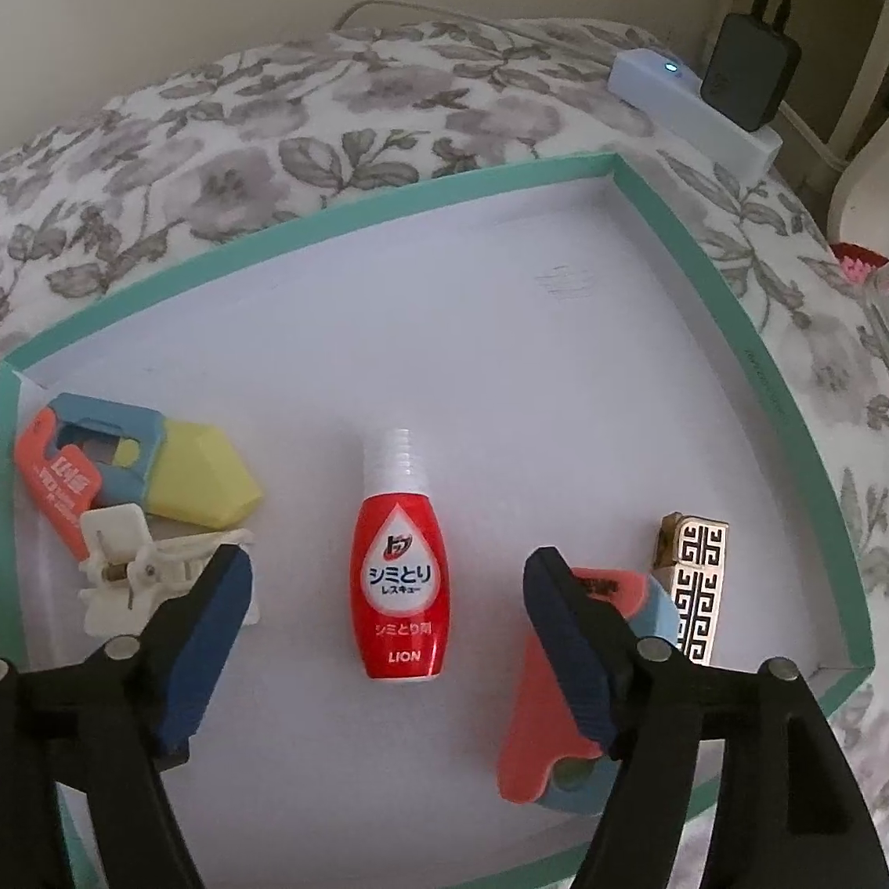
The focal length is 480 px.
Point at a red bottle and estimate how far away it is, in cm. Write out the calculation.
Pixel: (398, 573)
Endpoints: (352, 555), (445, 555)
Size in pixels = 445 − 352 = 93 px
True size ≈ 2.6 cm
Depth = focal length × true size / size in pixels = 480 × 2.6 / 93 = 13.4 cm
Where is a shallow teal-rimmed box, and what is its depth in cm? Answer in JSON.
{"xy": [149, 290], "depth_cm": 17.3}
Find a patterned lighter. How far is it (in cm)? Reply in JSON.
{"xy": [689, 558], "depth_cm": 11.9}
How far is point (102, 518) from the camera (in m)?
0.11
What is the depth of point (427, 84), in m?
0.25
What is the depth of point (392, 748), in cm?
12.4
